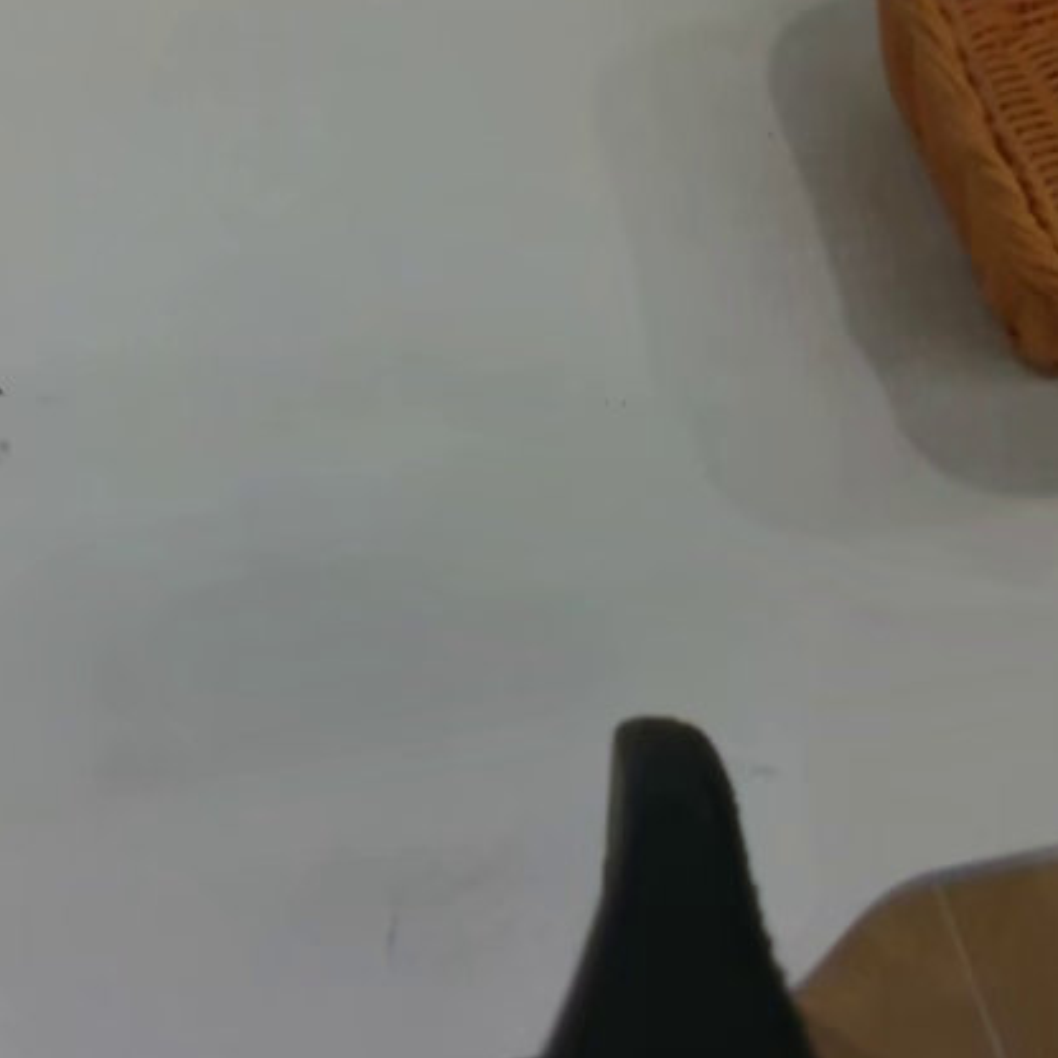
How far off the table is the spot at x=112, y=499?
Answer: Its height is 0.000 m.
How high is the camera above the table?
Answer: The camera is at 0.429 m.
